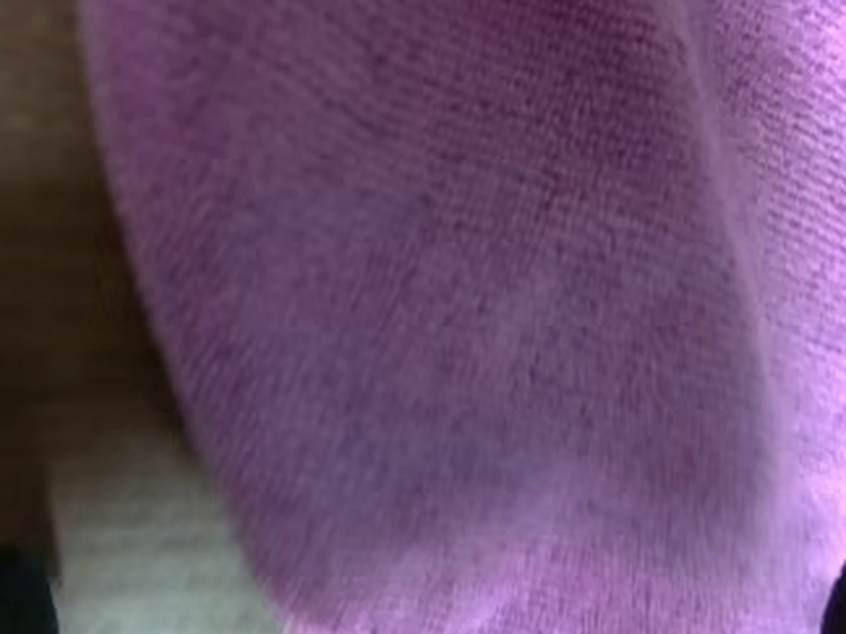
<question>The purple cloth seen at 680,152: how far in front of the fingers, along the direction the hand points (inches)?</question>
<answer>Approximately 1.6 in.</answer>
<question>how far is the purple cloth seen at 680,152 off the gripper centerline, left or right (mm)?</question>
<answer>Roughly 35 mm right for the purple cloth seen at 680,152.</answer>
